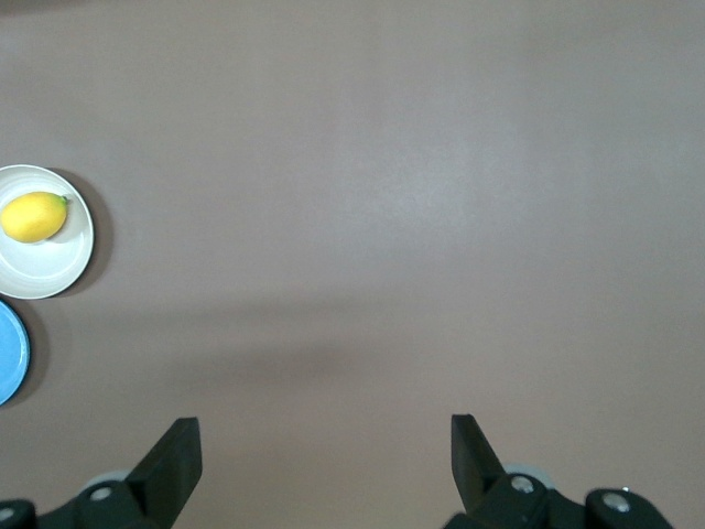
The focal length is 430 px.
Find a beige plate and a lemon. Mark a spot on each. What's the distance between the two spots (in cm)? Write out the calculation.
Beige plate: at (50, 277), depth ~ 64.8 cm
Lemon: at (33, 216), depth ~ 58.7 cm
Gap in the image plane ~ 8.8 cm
Depth gap = 64.8 - 58.7 = 6.1 cm
Total distance = sqrt(gap in the image plane**2 + depth gap**2) = sqrt(8.8**2 + 6.1**2) = 10.7 cm
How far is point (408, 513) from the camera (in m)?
0.669
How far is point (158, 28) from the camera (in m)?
0.621
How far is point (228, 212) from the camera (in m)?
0.640
